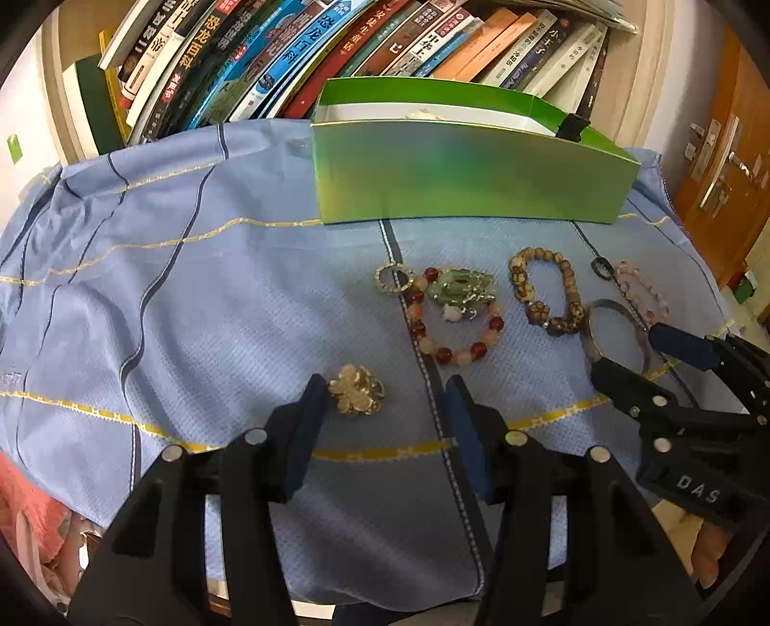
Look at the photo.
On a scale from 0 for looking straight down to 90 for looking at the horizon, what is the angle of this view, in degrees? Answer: 36 deg.
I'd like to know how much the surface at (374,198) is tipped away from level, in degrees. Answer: 88 deg.
